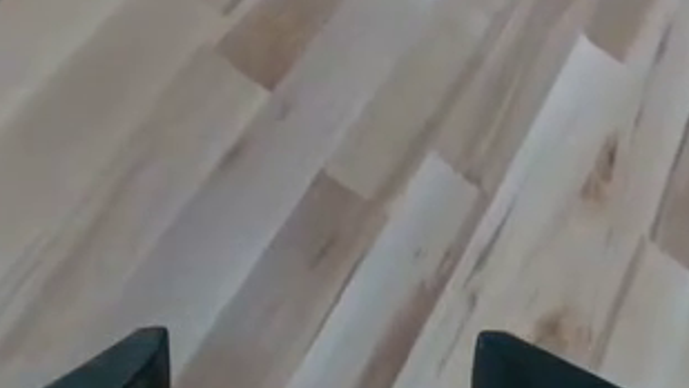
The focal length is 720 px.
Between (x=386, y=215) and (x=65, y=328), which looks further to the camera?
(x=386, y=215)

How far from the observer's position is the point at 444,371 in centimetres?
36.3

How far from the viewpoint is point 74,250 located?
317 mm

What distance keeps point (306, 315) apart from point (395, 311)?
0.155 feet

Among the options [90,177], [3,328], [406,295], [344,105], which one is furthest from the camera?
[344,105]

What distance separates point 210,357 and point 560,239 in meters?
0.211

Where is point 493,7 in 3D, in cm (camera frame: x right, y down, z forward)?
(9.0, -11.4, 46.3)

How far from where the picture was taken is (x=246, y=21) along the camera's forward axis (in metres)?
0.395

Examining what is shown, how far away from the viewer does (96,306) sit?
0.312 metres

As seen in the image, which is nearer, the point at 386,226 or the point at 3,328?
the point at 3,328

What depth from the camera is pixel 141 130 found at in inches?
13.80

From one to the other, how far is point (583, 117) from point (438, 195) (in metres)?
0.120

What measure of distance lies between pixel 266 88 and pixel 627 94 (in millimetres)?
237

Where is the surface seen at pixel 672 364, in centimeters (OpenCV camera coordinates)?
(18.0, 9.5, 41.4)

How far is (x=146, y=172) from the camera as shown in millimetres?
343

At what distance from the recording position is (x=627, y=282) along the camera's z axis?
1.390 feet

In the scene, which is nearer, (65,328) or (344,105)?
(65,328)

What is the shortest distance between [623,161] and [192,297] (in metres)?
0.277

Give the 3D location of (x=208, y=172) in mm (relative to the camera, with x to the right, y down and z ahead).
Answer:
(-68, -10, 355)

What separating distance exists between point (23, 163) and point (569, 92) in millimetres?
320

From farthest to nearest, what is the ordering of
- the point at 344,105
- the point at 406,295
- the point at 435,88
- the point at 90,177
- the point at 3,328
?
the point at 435,88 → the point at 344,105 → the point at 406,295 → the point at 90,177 → the point at 3,328

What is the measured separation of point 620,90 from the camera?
0.478 m

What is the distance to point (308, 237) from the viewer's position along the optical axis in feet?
1.188
